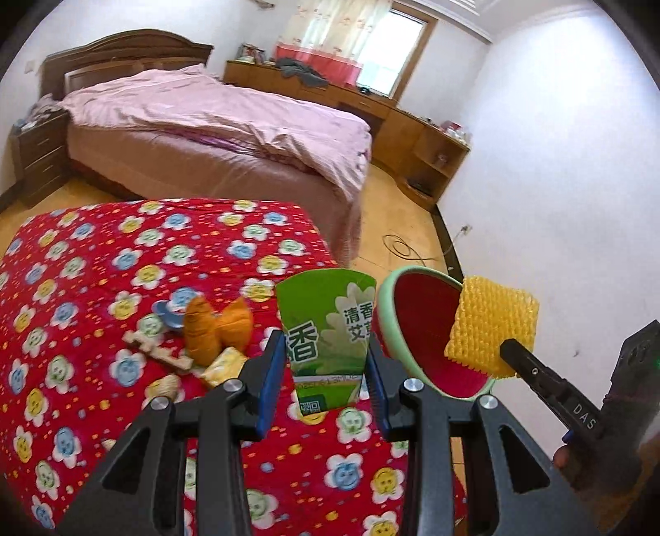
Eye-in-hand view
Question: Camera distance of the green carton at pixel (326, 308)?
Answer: 10.7 cm

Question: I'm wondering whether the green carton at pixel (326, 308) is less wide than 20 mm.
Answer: nope

